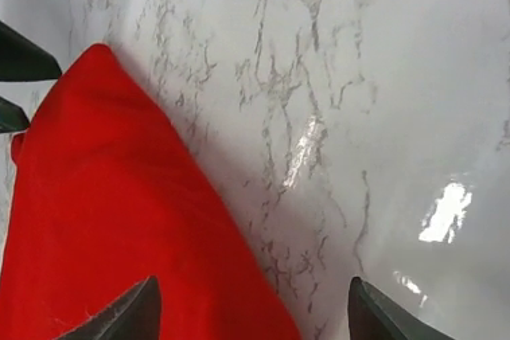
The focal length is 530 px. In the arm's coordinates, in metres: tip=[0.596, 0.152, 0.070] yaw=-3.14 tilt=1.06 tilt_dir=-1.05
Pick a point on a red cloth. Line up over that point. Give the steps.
Red cloth: at (115, 206)
Where the gripper would land: (351, 277)
Gap right in the picture ≈ -0.098 m
Gap up in the picture ≈ 0.026 m
Picture right, in the arm's axes = (cos(yaw), sin(yaw)) = (cos(-3.14), sin(-3.14)) = (-1.000, -0.002)
Picture up, in the arm's axes = (-sin(yaw), cos(yaw)) = (0.002, -1.000)
Move = gap right * picture right + gap up * picture up = -0.098 * (-1.000, -0.002) + 0.026 * (0.002, -1.000) = (0.098, -0.026) m
Goal = tip + move = (0.596, 0.152) + (0.098, -0.026) = (0.694, 0.126) m
Distance to move = sqrt(0.098^2 + (-0.026)^2) = 0.101 m
Lined up before the move (within 0.02 m)? 0.101 >= 0.02, so no
